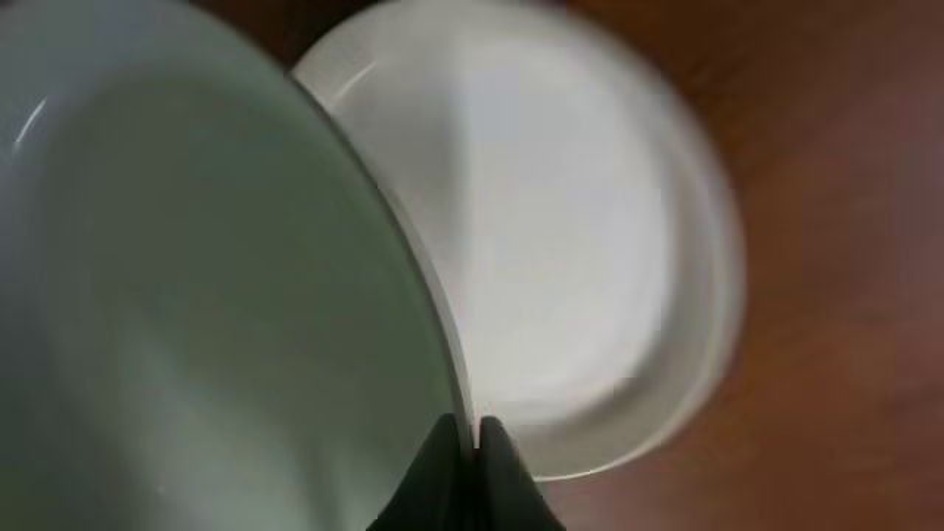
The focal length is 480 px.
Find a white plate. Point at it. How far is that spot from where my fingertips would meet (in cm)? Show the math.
Where the fingertips would meet: at (466, 439), depth: about 9.5 cm
White plate: at (525, 137), depth: about 16.5 cm
Ahead = object depth - fingertip depth = 16.5 - 9.5 = 7.0 cm
Right of the fingertips: about 2.0 cm
Down from the fingertips: about -7.8 cm
Straight-line distance = sqrt(ahead^2 + right^2 + down^2) = sqrt(7.0^2 + 2.0^2 + (-7.8)^2) = 10.7 cm
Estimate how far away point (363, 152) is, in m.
0.20
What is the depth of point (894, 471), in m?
0.15
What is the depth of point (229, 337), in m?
0.13
